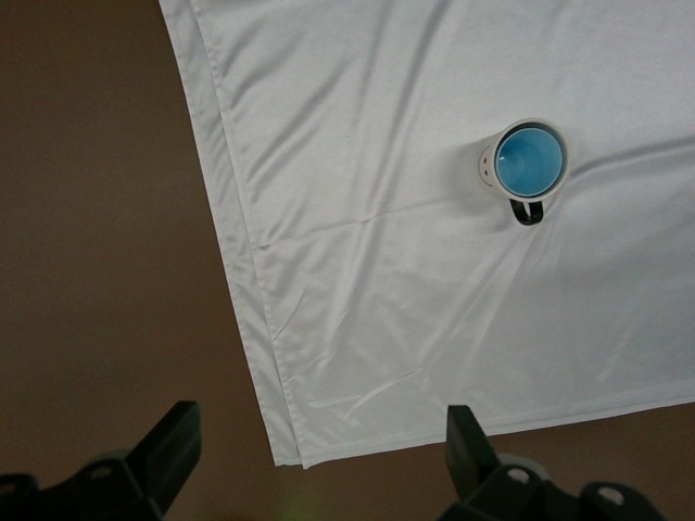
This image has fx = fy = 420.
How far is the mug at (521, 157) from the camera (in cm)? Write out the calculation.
True size: about 9.4 cm
Edge pixels: (498, 133), (554, 191)
Size in pixels = sqrt((554 - 498)^2 + (191 - 133)^2) = 81 px
Depth = focal length * true size / size in pixels = 420 * 9.4 / 81 = 48.7 cm
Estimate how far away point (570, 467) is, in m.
0.644
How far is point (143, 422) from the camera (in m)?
0.634
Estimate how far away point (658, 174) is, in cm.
56.8
